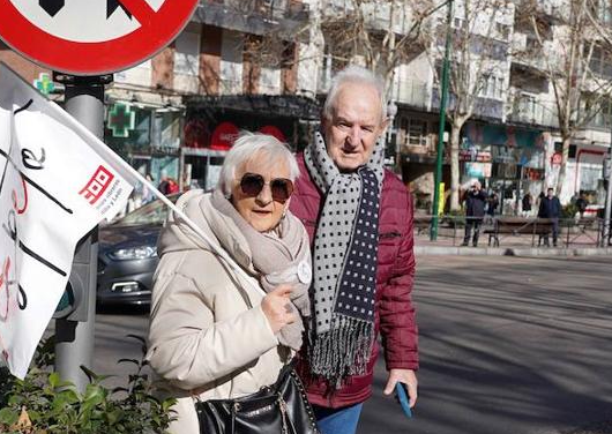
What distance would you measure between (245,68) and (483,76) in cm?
852

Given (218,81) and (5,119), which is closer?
(5,119)

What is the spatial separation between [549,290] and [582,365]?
738 centimetres

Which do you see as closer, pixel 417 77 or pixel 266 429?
pixel 266 429

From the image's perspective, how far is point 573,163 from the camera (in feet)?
176

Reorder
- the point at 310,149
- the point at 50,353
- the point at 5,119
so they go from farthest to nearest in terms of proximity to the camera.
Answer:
the point at 310,149 > the point at 50,353 > the point at 5,119

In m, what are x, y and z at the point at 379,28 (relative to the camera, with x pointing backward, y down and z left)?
(-35.84, -6.55, -2.48)

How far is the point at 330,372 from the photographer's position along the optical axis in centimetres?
327

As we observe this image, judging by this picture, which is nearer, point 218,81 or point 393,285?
point 393,285

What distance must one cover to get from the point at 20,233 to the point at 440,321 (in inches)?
387

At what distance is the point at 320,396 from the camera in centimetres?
331

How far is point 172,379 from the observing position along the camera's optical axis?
2.52m

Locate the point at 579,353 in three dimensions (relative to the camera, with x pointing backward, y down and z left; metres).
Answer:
(-10.20, 1.36, -2.66)

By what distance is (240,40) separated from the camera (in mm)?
35851

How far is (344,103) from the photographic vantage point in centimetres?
328

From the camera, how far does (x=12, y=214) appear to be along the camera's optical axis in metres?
2.39

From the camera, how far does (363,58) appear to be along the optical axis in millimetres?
29509

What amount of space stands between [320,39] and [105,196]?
3392 cm

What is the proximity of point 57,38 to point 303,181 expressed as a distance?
993 mm

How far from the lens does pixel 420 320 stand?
11928 millimetres

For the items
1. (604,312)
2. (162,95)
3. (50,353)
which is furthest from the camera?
(162,95)

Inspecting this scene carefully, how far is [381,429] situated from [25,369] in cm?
461

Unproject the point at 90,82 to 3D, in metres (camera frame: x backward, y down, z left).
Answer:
(-2.80, -0.38, 0.61)
